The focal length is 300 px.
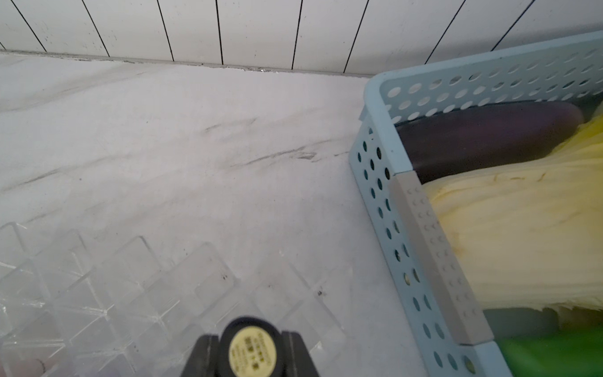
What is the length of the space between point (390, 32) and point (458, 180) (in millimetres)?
162

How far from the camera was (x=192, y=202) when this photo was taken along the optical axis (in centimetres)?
23.9

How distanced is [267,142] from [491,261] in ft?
0.580

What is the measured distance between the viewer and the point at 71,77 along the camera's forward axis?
10.76 inches

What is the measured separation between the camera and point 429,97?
23.0 centimetres

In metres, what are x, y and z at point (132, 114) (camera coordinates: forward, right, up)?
(0.266, -0.166, 0.068)

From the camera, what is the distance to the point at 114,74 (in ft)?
0.924

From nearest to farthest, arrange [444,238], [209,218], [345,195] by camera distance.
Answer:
[444,238]
[209,218]
[345,195]

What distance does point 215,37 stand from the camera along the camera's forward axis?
0.965 feet

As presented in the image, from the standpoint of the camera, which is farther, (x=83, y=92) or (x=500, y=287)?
(x=83, y=92)

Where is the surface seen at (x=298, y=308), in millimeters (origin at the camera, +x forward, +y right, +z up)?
(219, -5, -80)

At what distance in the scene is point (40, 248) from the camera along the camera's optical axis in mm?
206

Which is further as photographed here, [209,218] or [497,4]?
[497,4]

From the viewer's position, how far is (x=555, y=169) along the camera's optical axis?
0.202m

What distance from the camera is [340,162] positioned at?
273mm

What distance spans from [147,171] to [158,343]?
130mm

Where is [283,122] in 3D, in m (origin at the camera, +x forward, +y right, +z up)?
(0.282, -0.019, 0.058)

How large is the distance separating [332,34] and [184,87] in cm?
15.3

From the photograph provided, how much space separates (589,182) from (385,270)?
12.1 cm

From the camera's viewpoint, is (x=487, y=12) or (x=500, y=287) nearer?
(x=500, y=287)

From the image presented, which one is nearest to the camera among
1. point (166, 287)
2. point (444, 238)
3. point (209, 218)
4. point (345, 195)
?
point (444, 238)

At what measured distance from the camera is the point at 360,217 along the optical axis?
10.03 inches

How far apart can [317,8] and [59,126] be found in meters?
0.265
